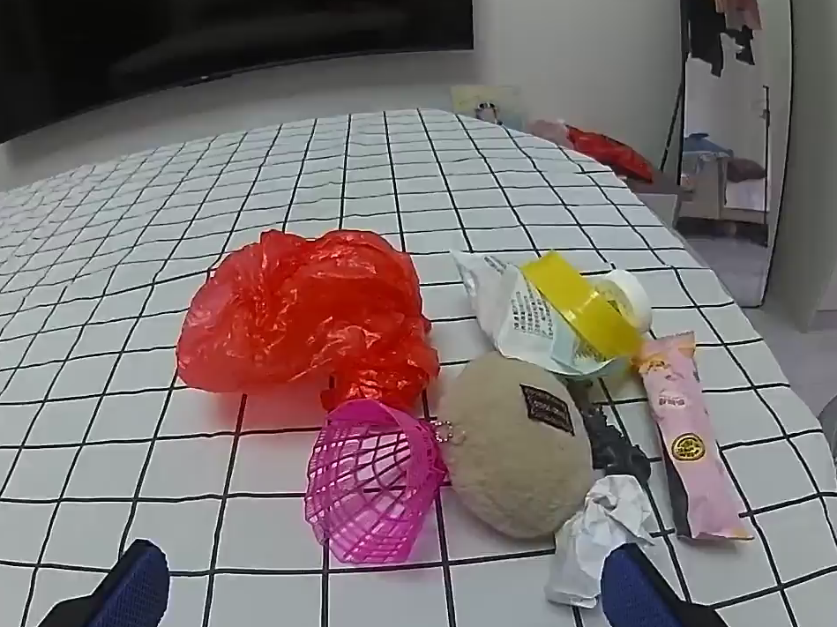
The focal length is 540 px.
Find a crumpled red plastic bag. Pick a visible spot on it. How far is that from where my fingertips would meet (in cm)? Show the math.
Where the fingertips would meet: pixel (384, 535), depth ≈ 13.1 cm
Crumpled red plastic bag: pixel (302, 312), depth ≈ 23.0 cm
Ahead = object depth − fingertip depth = 23.0 − 13.1 = 9.9 cm
Right of the fingertips ≈ -3.6 cm
Down from the fingertips ≈ -7.0 cm
Straight-line distance = √(ahead² + right² + down²) = √(9.9² + (-3.6)² + (-7.0)²) = 12.6 cm
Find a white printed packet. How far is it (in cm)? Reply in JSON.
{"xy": [527, 321], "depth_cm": 22.7}
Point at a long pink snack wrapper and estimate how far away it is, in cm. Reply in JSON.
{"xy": [691, 436], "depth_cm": 20.5}
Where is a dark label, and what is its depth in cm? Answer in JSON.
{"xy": [546, 408], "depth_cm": 19.2}
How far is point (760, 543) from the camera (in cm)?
18.7
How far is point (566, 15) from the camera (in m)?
1.129
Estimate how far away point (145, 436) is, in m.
0.263
